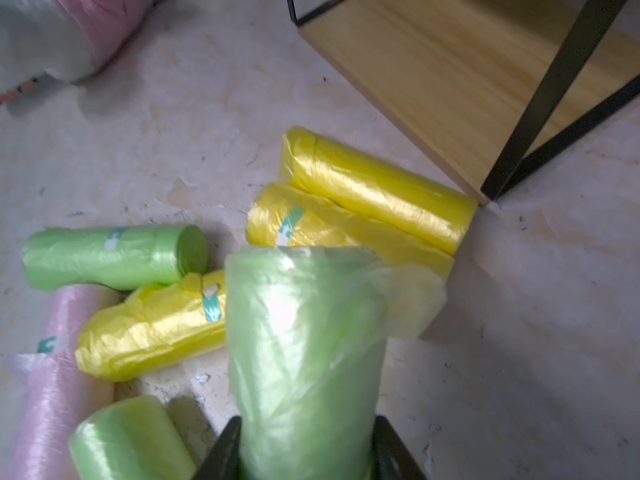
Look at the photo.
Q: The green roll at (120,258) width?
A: 44 mm
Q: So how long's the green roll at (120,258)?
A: 143 mm
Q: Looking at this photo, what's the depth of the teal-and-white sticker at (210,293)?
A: 193 mm
